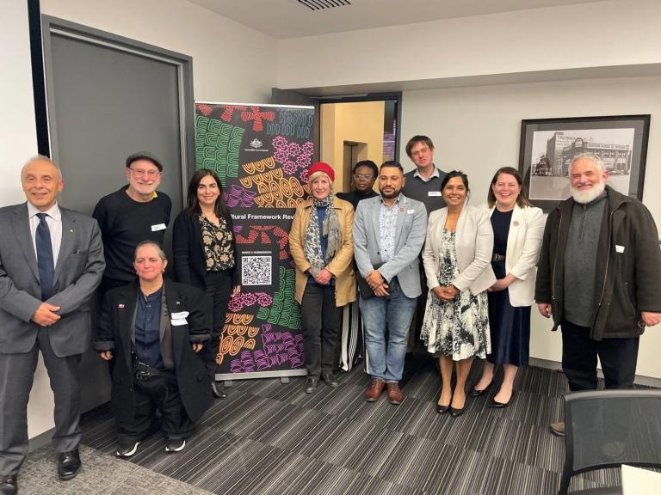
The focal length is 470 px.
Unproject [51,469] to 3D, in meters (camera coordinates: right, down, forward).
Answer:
(-1.43, 1.14, 2.40)

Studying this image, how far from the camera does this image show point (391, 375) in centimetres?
323

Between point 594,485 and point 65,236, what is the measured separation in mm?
2848

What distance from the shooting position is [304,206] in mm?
3252

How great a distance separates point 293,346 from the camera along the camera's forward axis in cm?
351

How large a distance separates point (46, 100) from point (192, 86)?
1098 millimetres

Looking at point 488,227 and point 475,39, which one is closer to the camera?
point 488,227

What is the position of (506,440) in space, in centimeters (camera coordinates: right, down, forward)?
(102, 112, 270)

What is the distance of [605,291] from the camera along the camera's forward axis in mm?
2318

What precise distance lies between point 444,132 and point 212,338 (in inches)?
101

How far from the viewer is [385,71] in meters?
3.89

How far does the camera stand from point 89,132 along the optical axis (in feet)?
9.42

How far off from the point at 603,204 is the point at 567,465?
149 cm

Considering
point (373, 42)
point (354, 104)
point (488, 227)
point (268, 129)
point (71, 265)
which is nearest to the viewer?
point (71, 265)

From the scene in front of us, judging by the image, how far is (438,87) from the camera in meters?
4.03

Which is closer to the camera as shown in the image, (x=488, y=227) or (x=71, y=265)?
(x=71, y=265)

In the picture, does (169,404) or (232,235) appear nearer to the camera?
(169,404)

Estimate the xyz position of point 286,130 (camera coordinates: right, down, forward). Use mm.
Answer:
(-314, -832, 3314)

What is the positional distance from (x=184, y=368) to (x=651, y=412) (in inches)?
82.8

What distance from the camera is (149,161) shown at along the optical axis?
268 centimetres

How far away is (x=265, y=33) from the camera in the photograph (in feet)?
13.6

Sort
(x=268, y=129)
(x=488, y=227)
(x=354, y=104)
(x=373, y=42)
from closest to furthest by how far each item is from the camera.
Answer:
(x=488, y=227) < (x=268, y=129) < (x=373, y=42) < (x=354, y=104)

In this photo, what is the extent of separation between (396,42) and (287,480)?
329 cm
